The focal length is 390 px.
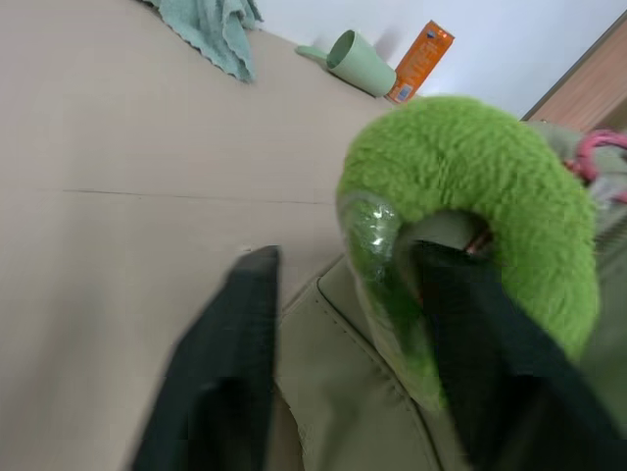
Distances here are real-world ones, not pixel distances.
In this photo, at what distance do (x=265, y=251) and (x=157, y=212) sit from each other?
0.14 metres

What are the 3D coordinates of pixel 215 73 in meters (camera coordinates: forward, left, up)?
(0.399, 0.103, 0.171)

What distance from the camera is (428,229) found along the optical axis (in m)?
0.10

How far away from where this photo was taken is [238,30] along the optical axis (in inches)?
16.60

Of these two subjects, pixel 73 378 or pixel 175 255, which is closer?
pixel 73 378

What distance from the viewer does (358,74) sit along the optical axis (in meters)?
0.63

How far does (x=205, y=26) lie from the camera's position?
0.42 metres

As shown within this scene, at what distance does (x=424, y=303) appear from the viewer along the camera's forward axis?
0.10 metres

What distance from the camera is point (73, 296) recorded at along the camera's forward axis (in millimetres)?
158

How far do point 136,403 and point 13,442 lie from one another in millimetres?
36

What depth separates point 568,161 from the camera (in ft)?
0.33

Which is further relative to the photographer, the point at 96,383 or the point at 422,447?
the point at 96,383

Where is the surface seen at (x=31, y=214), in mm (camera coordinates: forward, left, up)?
(177, 131, 10)

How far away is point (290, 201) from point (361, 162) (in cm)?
20.0

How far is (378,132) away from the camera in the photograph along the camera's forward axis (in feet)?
0.33

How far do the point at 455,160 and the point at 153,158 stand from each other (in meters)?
0.21
